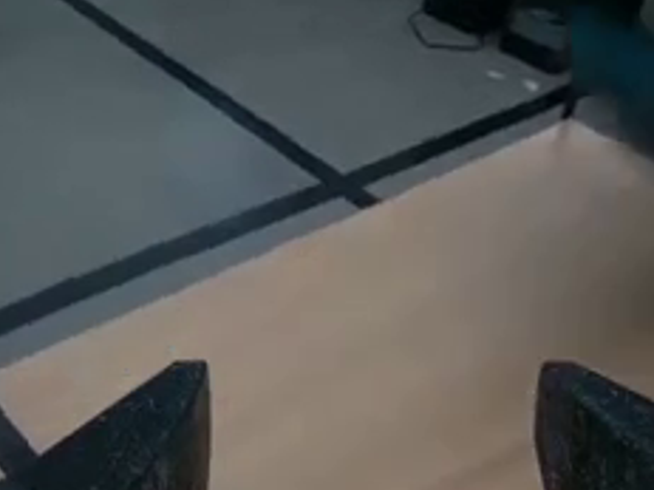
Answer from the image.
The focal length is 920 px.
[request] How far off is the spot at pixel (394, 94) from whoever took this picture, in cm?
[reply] 283.0 cm
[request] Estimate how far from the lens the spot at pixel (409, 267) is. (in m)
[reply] 0.428 m
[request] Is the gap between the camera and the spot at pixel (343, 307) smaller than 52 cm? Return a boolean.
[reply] true
